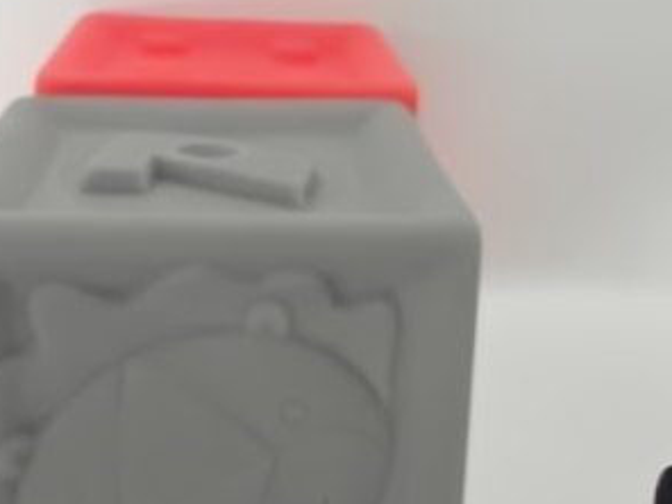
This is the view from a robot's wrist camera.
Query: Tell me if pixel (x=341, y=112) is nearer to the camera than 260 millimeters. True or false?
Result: true
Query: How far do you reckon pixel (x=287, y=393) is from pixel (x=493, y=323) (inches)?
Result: 4.7
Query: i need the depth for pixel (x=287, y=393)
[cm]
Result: 11.6
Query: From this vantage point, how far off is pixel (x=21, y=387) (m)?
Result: 0.113
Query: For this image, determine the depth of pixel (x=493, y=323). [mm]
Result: 230
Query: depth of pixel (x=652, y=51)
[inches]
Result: 8.5
